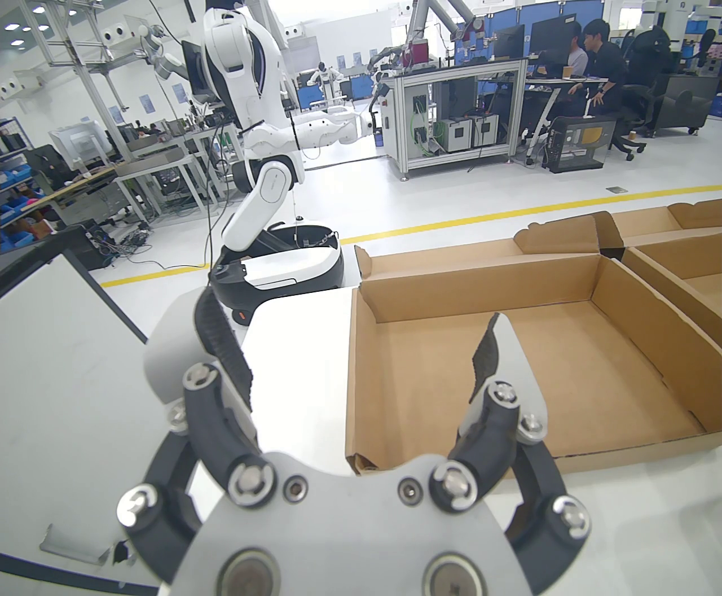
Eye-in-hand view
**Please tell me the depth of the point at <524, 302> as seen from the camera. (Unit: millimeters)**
Around 357 mm

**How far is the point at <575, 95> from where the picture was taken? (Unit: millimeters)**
Around 2338 mm

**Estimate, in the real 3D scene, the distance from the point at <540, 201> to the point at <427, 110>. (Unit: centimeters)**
Around 140.5 cm

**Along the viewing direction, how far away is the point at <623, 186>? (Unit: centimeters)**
Around 206.6 cm

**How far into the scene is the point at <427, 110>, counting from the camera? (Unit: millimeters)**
Around 2577 mm

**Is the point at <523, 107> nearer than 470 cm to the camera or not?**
Yes

